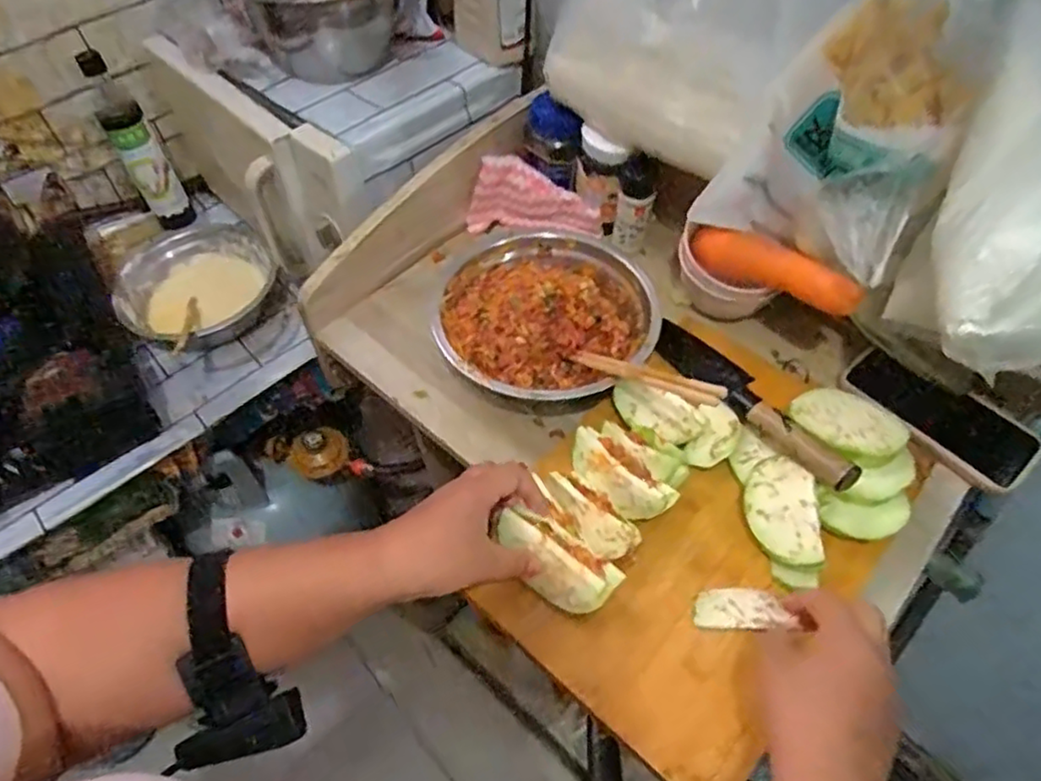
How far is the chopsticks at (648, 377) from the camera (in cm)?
54.7
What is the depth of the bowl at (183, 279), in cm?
92.3
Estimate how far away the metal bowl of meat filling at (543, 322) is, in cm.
63.6
